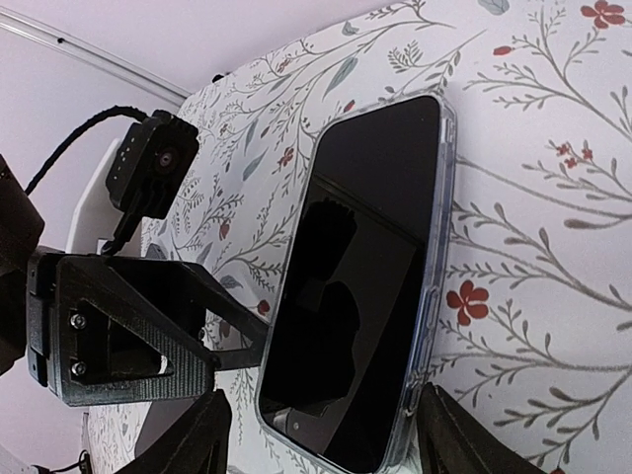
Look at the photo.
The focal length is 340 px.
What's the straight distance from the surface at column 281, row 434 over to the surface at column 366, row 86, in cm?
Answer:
~17.4 centimetres
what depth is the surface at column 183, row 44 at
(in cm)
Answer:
~38.7 centimetres
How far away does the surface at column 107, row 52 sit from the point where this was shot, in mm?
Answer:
~465 millimetres
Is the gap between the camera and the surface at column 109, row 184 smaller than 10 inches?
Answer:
yep
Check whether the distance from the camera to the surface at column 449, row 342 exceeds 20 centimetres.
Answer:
nope
